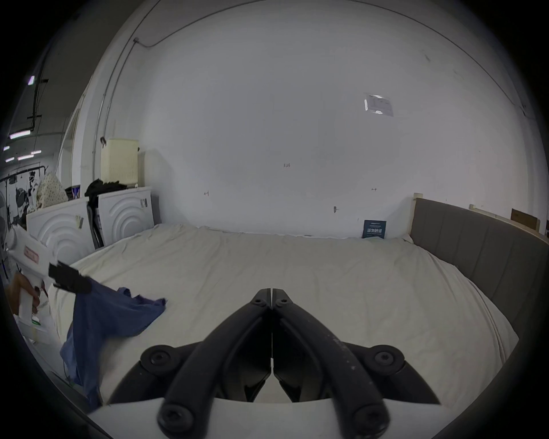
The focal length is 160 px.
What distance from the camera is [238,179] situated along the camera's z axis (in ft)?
3.744

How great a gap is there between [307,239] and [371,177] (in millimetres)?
607

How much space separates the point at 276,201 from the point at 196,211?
702 millimetres

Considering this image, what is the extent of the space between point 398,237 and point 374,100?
100.5 cm

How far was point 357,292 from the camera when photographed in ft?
1.496

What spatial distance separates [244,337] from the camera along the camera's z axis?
59 millimetres

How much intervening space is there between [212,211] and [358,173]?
3.706 feet

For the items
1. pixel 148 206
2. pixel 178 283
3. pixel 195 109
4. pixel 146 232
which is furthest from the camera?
pixel 148 206

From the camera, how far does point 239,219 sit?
120.9cm

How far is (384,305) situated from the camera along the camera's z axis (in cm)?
37.4

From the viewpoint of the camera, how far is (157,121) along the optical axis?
3.822ft

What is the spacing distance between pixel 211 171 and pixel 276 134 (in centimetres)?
56.9

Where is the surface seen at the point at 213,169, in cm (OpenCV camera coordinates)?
(-47.6, -39.0, 116.5)

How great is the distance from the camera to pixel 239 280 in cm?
54.2

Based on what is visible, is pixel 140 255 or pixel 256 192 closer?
pixel 140 255

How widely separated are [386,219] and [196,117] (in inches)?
66.41

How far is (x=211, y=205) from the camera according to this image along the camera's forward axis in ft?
4.053

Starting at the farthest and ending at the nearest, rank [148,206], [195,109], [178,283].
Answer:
[148,206]
[195,109]
[178,283]

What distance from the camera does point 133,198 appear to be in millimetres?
1021

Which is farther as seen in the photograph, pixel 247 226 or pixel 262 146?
pixel 247 226

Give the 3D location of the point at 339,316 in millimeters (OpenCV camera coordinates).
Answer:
(176, 263, 371)

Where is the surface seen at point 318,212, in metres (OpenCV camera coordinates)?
(0.302, -0.052, 1.079)

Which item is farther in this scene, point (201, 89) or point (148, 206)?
point (148, 206)
